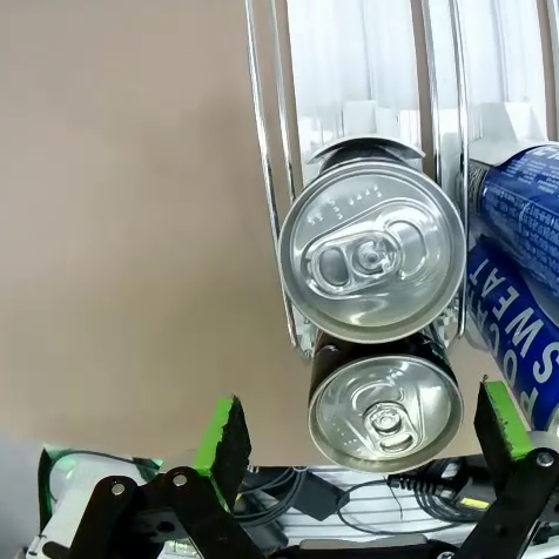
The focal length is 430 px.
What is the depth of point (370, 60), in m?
0.200
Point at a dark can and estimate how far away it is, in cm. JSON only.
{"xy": [384, 401], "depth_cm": 13.3}
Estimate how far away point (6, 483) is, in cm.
177.7
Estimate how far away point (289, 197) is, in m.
0.233
